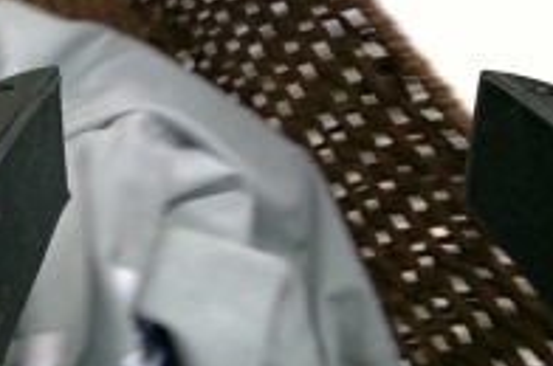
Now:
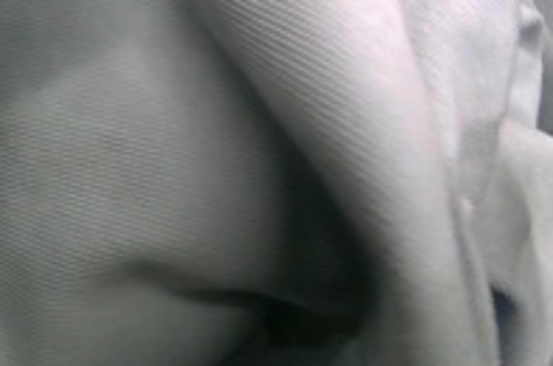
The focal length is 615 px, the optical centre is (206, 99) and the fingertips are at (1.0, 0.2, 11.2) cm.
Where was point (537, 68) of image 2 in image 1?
[246, 203]
